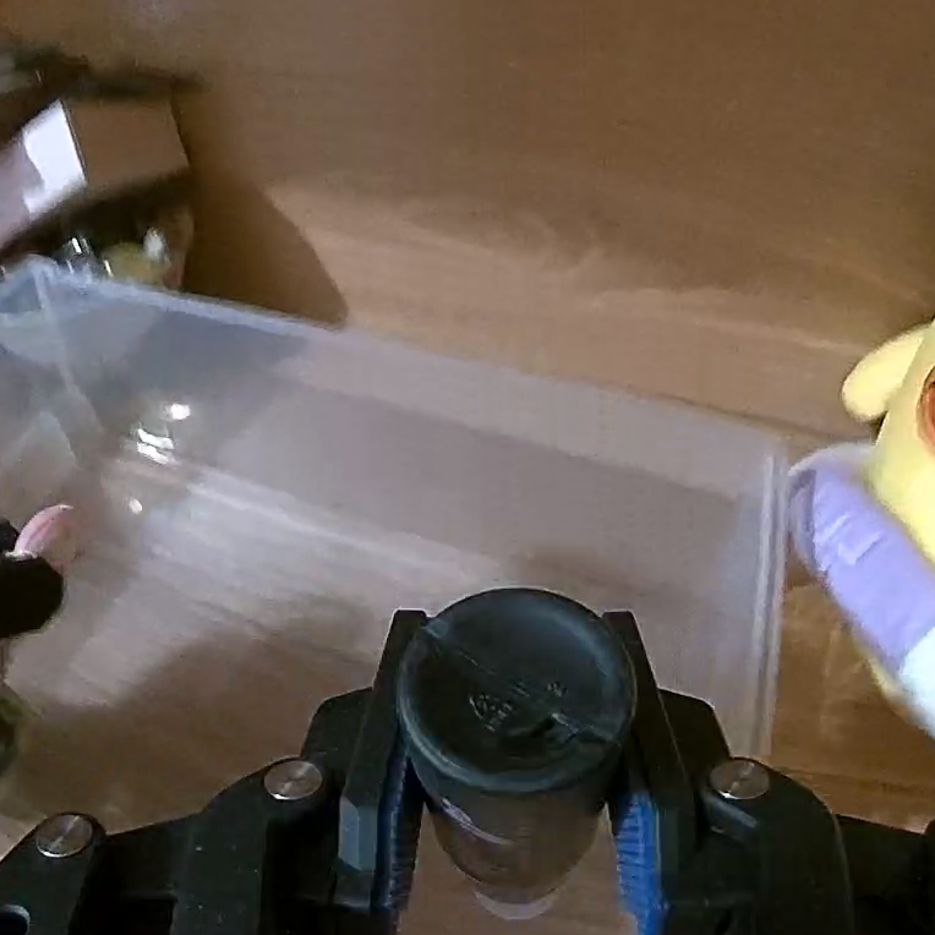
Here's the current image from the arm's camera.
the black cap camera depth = 85mm
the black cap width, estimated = 28mm
